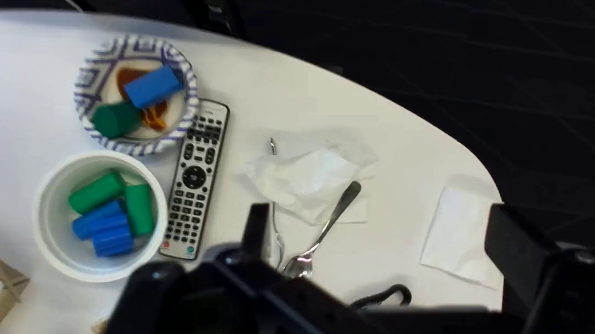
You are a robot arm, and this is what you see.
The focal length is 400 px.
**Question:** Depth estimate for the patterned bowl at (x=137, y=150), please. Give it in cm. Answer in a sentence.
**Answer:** The patterned bowl at (x=137, y=150) is at a depth of 49.5 centimetres.

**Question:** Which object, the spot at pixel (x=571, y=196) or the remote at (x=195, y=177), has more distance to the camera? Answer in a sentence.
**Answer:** Comparing the remote at (x=195, y=177) and the spot at pixel (x=571, y=196), the more distant object is the spot at pixel (x=571, y=196).

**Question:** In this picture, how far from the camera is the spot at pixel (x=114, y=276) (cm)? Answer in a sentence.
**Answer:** Relative to the camera, the spot at pixel (x=114, y=276) sits at a depth of 46.2 centimetres.

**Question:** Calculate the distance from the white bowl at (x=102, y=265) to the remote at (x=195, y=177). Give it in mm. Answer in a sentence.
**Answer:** The estimated distance from the remote at (x=195, y=177) to the white bowl at (x=102, y=265) is 150 millimetres.

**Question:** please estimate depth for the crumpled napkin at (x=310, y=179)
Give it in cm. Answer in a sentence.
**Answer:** Along the camera's viewing axis, the crumpled napkin at (x=310, y=179) is 49.8 centimetres out.

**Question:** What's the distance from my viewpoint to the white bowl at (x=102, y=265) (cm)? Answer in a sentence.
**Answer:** The camera sees the white bowl at (x=102, y=265) at a depth of 48.4 centimetres.

